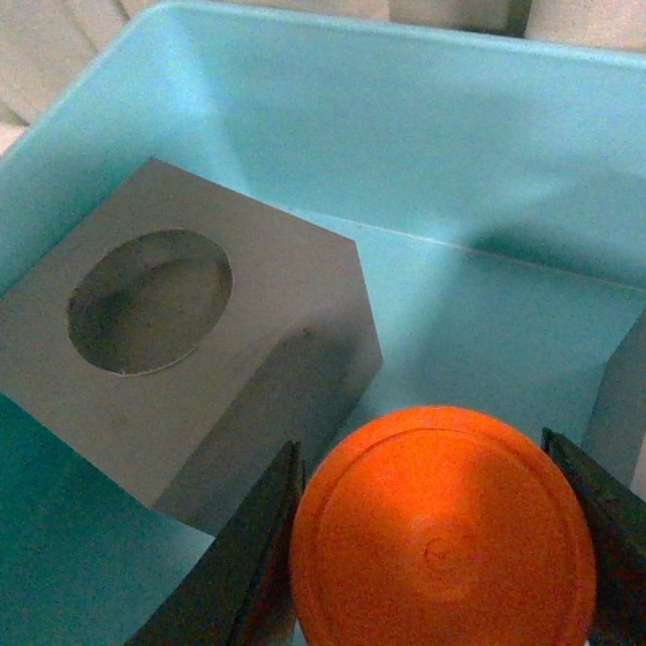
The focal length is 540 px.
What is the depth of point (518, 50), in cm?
15.7
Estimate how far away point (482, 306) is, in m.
0.230
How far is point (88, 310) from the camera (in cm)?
15.1
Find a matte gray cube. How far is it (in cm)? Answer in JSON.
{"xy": [190, 333], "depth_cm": 14.4}
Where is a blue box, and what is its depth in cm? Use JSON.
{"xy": [520, 187], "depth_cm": 20.3}
